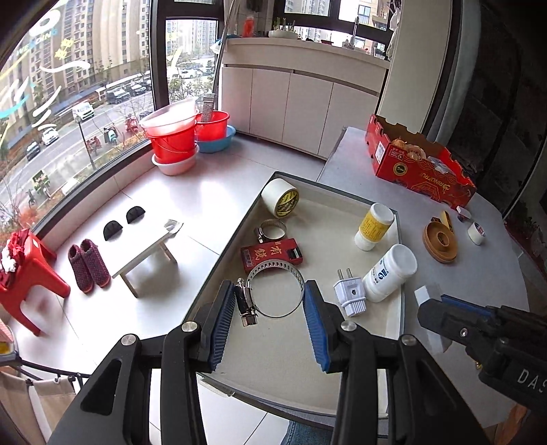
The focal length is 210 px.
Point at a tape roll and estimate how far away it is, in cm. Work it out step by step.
Pixel: (280, 198)
Edge pixels: (267, 209), (291, 185)
Apparent size = √((291 - 267)² + (209 - 185)²) = 34 px
True size ≈ 4.5 cm
Depth = focal length × true size / apparent size = 210 × 4.5 / 34 = 27.8 cm
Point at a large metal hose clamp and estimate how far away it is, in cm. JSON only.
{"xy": [246, 304], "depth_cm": 11.7}
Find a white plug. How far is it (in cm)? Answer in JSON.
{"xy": [351, 292], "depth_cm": 21.0}
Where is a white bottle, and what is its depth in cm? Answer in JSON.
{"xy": [390, 272], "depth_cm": 18.2}
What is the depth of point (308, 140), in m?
1.34
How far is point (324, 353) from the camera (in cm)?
6.9
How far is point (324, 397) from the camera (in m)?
0.15
